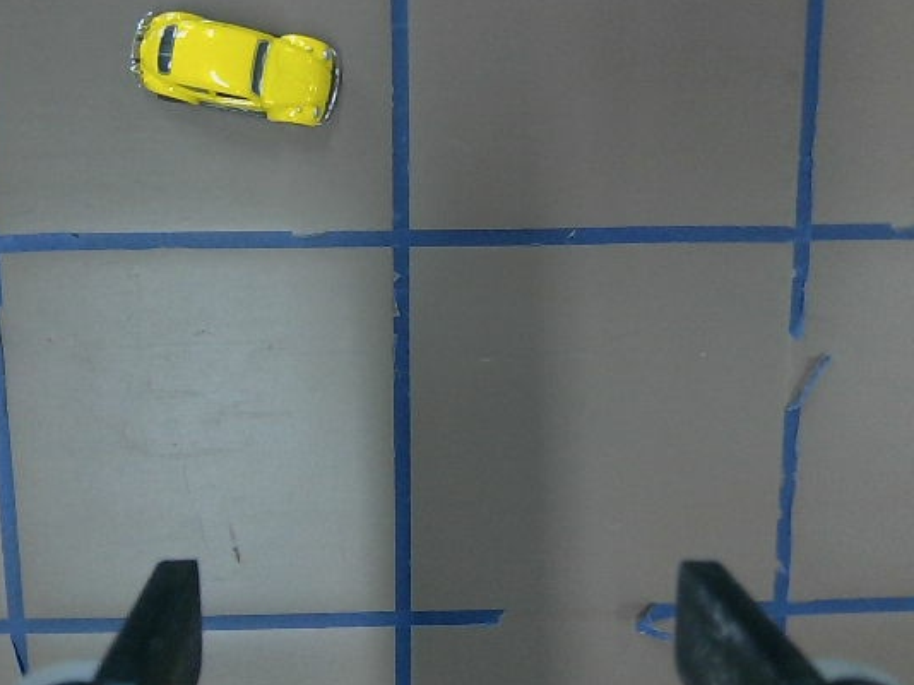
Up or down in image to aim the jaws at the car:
up
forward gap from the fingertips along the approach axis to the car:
0.292 meters
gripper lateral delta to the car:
0.111 meters to the left
